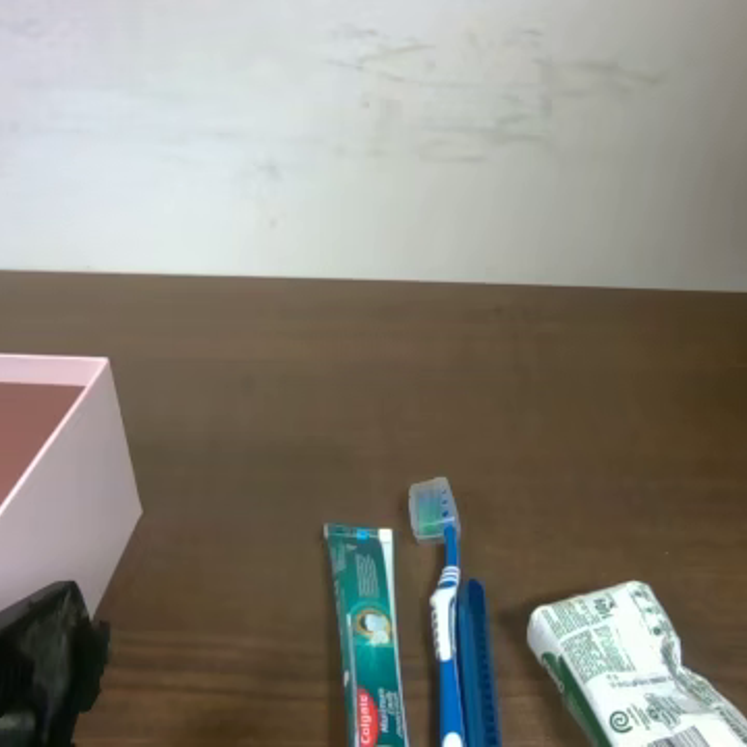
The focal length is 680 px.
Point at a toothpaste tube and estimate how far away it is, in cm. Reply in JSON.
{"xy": [364, 635], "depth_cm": 26.7}
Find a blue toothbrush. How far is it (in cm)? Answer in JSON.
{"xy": [443, 602], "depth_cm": 29.2}
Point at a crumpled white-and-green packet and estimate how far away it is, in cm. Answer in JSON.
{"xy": [627, 662], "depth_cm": 25.1}
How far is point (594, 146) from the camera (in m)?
0.57
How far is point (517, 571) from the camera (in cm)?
32.5
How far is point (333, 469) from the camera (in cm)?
38.6
